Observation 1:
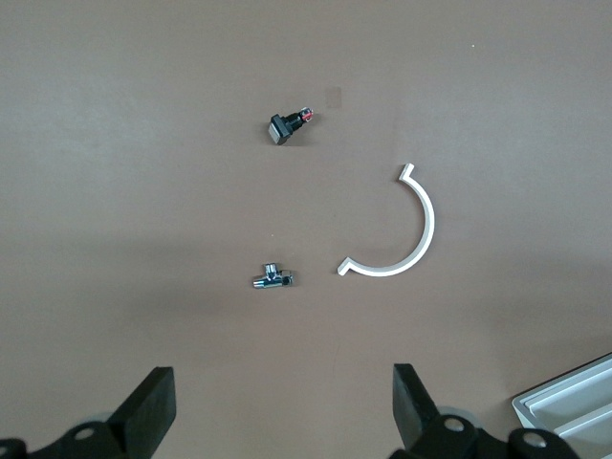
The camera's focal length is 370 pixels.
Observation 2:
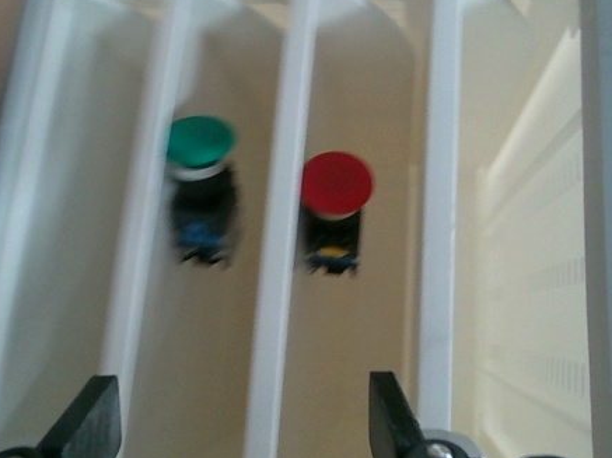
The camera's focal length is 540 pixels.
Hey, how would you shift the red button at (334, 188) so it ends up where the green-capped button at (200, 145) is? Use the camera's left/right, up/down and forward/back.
left by 6.5 cm, then up by 2.1 cm, then back by 0.7 cm
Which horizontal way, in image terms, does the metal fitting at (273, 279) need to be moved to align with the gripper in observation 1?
right
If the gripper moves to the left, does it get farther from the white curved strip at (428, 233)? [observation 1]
yes
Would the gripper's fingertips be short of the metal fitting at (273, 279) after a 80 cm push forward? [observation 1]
no
